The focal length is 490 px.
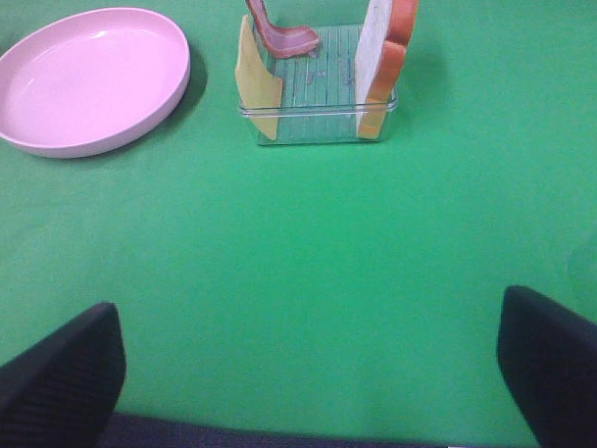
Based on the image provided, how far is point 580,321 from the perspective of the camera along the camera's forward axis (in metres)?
0.099

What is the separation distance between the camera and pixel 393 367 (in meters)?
0.328

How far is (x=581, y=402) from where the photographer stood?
0.297ft

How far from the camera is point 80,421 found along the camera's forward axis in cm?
10.1

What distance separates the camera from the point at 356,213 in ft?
1.288

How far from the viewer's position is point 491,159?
0.408 metres

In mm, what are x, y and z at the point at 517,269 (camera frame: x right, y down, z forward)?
(157, 32, 355)

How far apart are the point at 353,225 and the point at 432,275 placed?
0.233 ft

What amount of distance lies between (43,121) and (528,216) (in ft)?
1.456

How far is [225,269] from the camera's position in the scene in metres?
0.378

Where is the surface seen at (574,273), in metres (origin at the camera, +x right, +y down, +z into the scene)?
(0.194, 0.035, 0.349)

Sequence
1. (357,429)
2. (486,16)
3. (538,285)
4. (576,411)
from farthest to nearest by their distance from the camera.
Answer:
(486,16)
(538,285)
(357,429)
(576,411)

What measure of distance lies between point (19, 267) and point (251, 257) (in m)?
0.186

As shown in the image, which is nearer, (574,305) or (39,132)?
(574,305)

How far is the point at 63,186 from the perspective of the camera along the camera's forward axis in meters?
0.436

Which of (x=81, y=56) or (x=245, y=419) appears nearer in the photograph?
(x=245, y=419)

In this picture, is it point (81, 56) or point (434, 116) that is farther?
point (81, 56)

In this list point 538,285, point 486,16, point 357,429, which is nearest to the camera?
point 357,429

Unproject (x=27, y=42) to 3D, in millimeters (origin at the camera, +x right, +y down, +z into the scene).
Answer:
(-288, -193, 522)

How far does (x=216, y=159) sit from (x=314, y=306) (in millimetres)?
166

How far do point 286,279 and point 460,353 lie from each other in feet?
0.425

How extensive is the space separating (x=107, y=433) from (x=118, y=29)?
41.6cm

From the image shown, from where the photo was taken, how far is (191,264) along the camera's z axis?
1.256 ft
